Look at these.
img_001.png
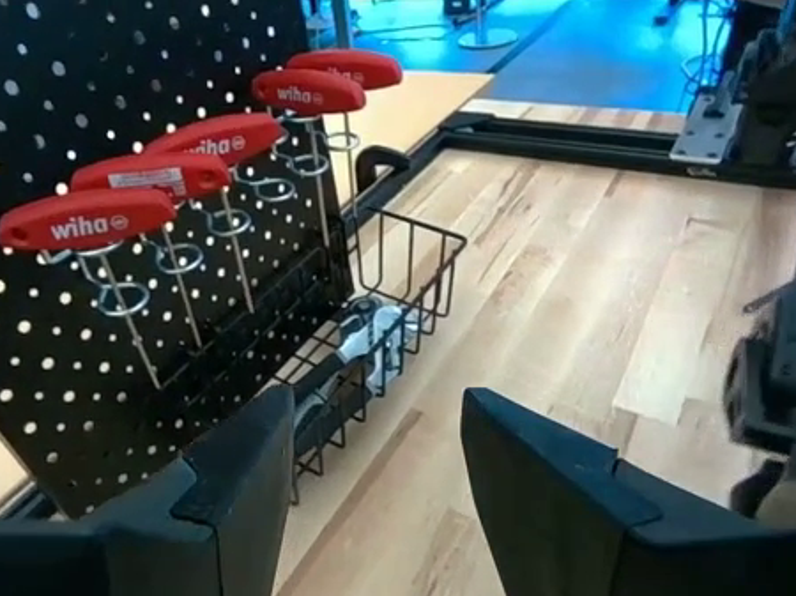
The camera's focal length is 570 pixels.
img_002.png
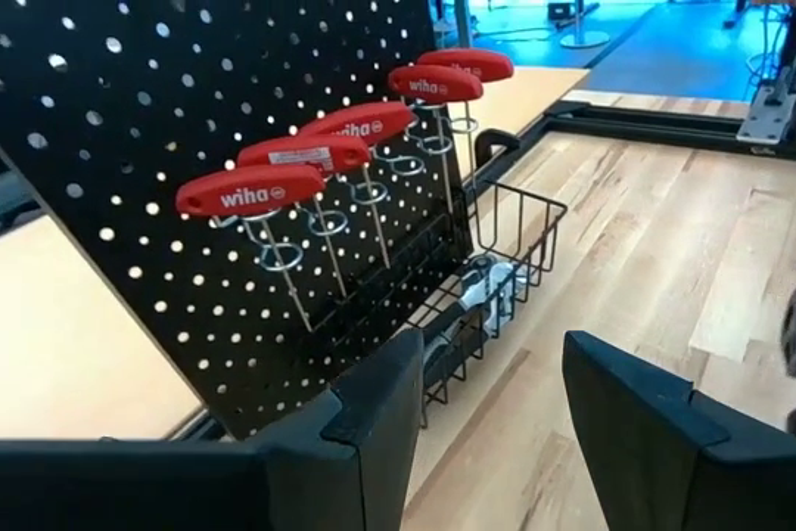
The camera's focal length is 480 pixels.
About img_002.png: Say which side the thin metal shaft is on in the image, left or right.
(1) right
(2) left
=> 2
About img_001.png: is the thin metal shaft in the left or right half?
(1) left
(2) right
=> 1
